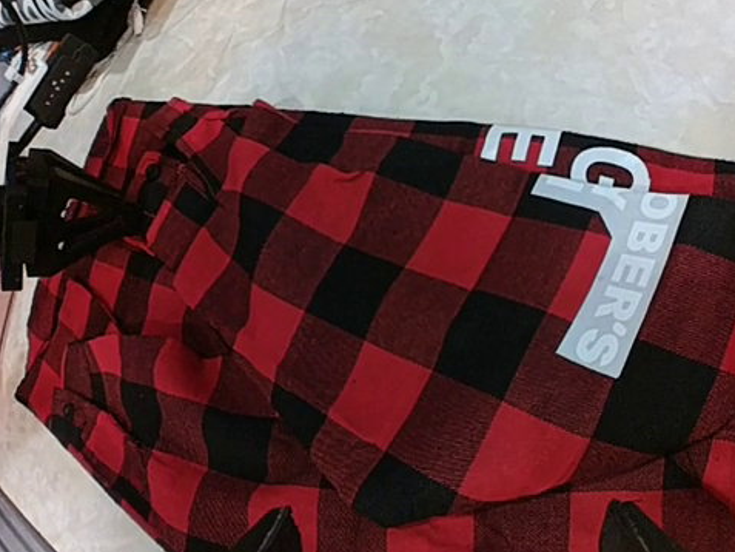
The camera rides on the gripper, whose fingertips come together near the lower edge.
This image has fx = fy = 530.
Query: Could you tell me how far to the left or right the plaid shirt located at <327, 332> is from the fingers, in cm? Use signs: + is right.
Result: -5.5
Query: Tell me the distance from the camera to the plaid shirt located at <327, 332>. Report lengths in cm.
Result: 24.0
